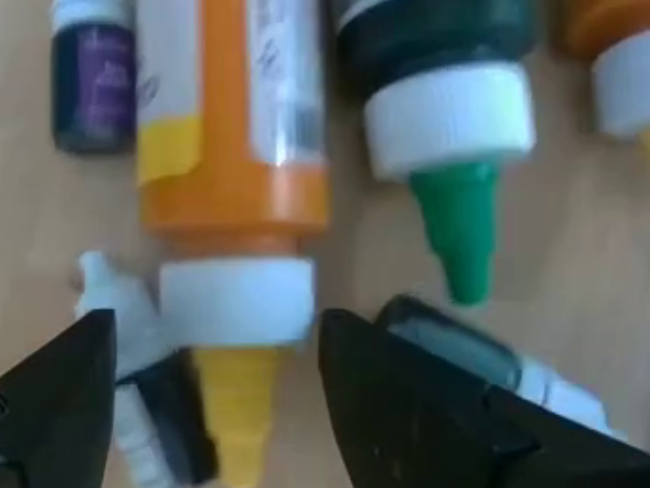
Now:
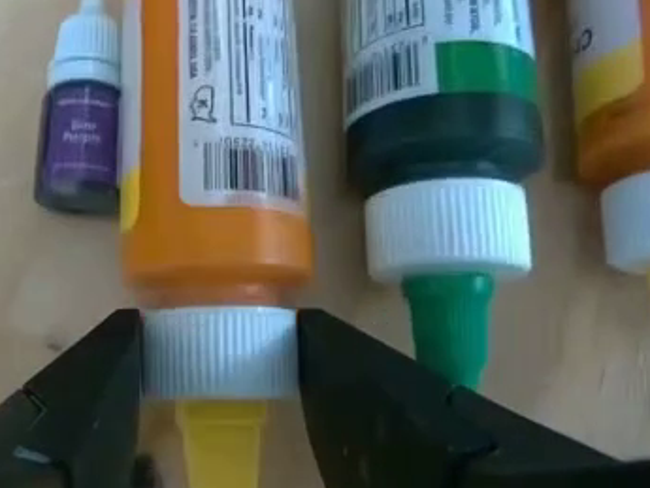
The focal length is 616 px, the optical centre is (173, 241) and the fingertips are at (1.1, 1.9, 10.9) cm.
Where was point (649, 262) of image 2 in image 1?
[642, 126]
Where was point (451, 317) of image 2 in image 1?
[457, 209]
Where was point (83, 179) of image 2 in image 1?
[95, 123]
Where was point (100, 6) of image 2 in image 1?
out of view
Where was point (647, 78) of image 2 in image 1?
out of view
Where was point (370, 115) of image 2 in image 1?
[366, 14]
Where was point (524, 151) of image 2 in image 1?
[518, 35]
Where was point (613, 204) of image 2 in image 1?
[604, 72]
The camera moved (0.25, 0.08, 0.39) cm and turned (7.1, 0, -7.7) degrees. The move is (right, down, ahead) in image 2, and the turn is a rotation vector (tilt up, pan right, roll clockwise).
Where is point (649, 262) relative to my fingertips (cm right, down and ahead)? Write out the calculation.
Match in image 1: (642, 126)
Lens distortion: small
Corrected for the turn = (642, 126) rotated by (-7.1, 0, 7.7) degrees = (644, 266)
Parallax in x = 644 - 649 = -5 px, too small to triangulate
Depth by eye ≈ 10.9 cm
Right of the camera = (x - centre x) · depth / focal length = (649 - 173) · 10.9 / 616 = 8.4 cm
Down from the camera = (y - centre y) · depth / focal length = (262 - 241) · 10.9 / 616 = 0.4 cm
Offset = (right, down, depth) - fingertips = (8.4, 0.4, 10.9) - (1.1, 1.9, 10.9) = (7.3, -1.5, 0.0) cm
Between the fingers? no
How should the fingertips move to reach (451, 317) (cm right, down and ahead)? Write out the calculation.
Match in image 1: (457, 209)
Lens distortion: small
Corrected for the turn = (457, 209) rotated by (-7.1, 0, 7.7) degrees = (455, 324)
Parallax in y = 324 - 317 = 7 px, too small to triangulate
Depth by eye ≈ 10.6 cm
Right of the camera = (x - centre x) · depth / focal length = (451 - 173) · 10.6 / 616 = 4.8 cm
Down from the camera = (y - centre y) · depth / focal length = (317 - 241) · 10.6 / 616 = 1.3 cm
Offset = (right, down, depth) - fingertips = (4.8, 1.3, 10.6) - (1.1, 1.9, 10.9) = (3.7, -0.6, -0.3) cm
Between the fingers? maybe
